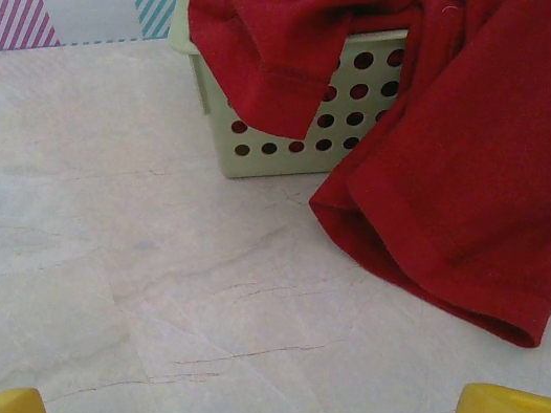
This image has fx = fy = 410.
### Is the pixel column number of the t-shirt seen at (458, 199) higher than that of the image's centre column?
Yes

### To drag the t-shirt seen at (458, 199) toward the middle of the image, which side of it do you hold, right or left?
Left

